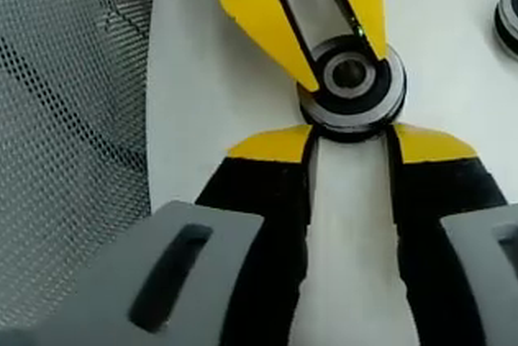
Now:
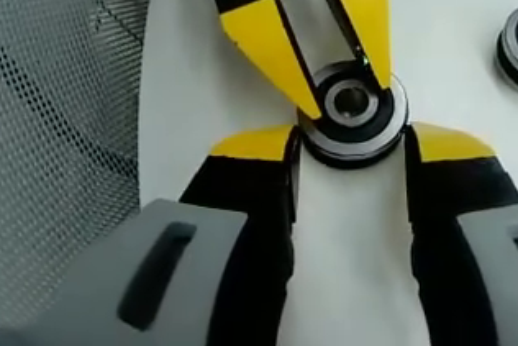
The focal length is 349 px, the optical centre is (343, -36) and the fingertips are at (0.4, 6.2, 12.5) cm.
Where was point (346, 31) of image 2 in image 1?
[341, 5]
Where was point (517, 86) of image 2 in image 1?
[515, 54]
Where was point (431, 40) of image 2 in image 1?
[428, 12]
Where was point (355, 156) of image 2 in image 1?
[353, 128]
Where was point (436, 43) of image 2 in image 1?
[433, 15]
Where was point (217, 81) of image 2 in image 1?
[221, 66]
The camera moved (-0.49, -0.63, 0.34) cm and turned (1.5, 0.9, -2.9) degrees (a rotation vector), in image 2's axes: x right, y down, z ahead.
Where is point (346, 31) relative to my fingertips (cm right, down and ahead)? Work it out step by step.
Same point in image 1: (341, 5)
Lens distortion: too large to triangulate
Depth by eye ≈ 13.5 cm
Right of the camera = (x - centre x) · depth / focal length = (346 - 343) · 13.5 / 349 = 0.1 cm
Down from the camera = (y - centre y) · depth / focal length = (31 - (-36)) · 13.5 / 349 = 2.6 cm
From the fingertips = (right, down, depth) - fingertips = (0.1, 2.6, 13.5) - (0.4, 6.2, 12.5) = (-0.3, -3.6, 1.0) cm
Between the fingers? no
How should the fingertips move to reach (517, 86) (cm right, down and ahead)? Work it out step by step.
Same point in image 1: (515, 54)
Lens distortion: too large to triangulate
Depth by eye ≈ 13.1 cm
Right of the camera ≈ 7.5 cm
Down from the camera ≈ 5.3 cm
From the fingertips = (right, down, depth) - fingertips = (7.5, 5.3, 13.1) - (0.4, 6.2, 12.5) = (7.1, -0.9, 0.6) cm
Between the fingers? no
